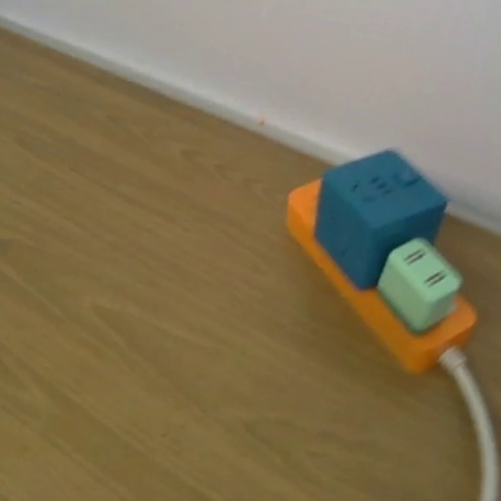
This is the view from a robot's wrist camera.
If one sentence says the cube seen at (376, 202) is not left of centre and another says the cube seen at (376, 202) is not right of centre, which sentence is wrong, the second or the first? the second
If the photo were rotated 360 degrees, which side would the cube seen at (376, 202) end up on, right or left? right
